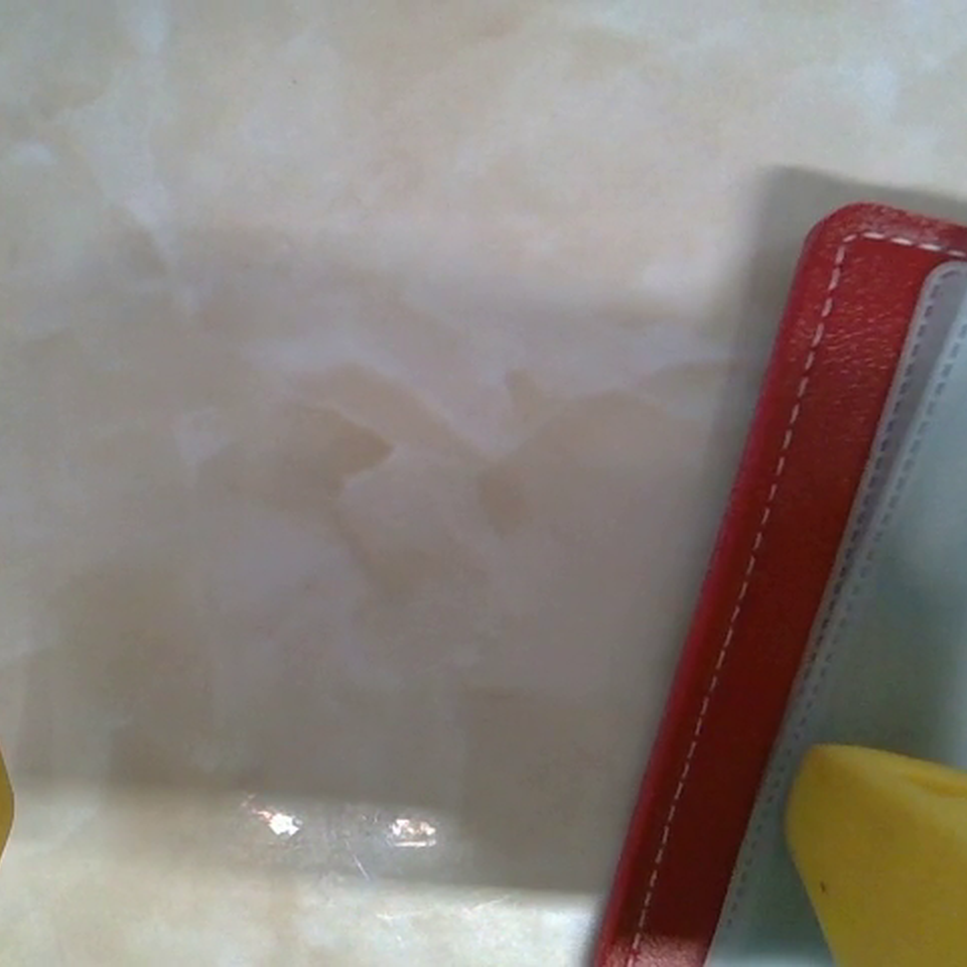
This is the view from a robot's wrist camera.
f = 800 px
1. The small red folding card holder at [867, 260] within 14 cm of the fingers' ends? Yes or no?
Yes
